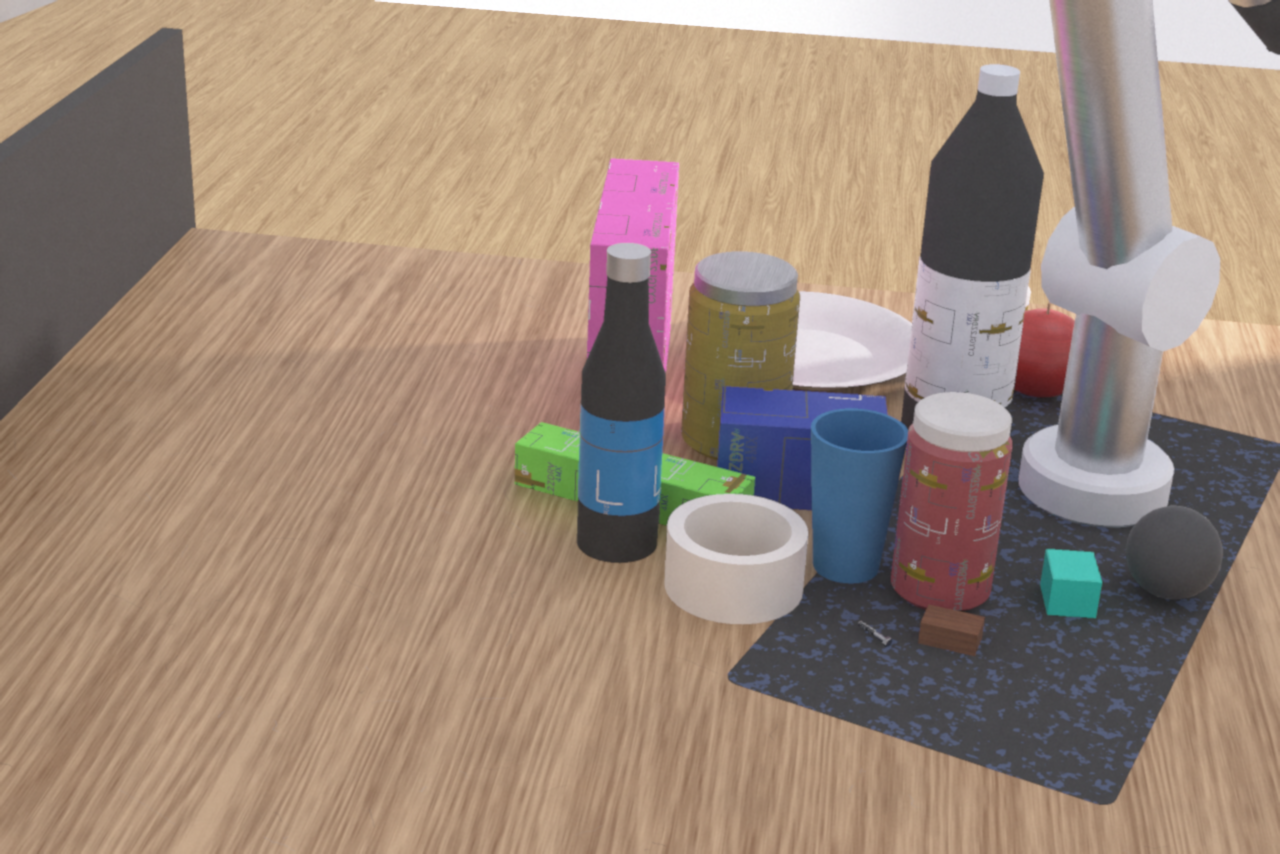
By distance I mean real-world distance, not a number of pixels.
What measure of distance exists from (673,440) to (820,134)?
11.749 feet

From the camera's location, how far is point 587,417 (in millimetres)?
1332

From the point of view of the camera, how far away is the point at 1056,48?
4.217ft

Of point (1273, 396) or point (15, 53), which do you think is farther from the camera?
point (15, 53)

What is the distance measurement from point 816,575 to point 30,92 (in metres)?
4.206

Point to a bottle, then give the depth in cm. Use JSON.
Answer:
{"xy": [976, 251], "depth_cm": 146.0}

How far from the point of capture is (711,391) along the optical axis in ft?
4.889

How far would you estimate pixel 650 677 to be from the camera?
1244mm

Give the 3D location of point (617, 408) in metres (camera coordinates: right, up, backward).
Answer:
(-0.016, 0.013, -1.315)

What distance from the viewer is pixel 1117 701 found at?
1.241 m

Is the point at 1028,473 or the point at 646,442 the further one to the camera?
the point at 1028,473

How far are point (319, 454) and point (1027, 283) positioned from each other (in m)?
0.578

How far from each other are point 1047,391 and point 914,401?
148mm

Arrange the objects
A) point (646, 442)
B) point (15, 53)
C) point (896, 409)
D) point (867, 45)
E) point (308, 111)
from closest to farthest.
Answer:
point (646, 442) → point (896, 409) → point (308, 111) → point (15, 53) → point (867, 45)

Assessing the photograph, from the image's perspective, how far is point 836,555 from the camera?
134.9 centimetres

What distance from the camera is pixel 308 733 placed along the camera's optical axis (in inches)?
46.23

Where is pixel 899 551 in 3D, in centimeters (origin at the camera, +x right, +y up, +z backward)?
(18.2, -8.7, -132.8)

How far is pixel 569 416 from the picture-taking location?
1.580 meters
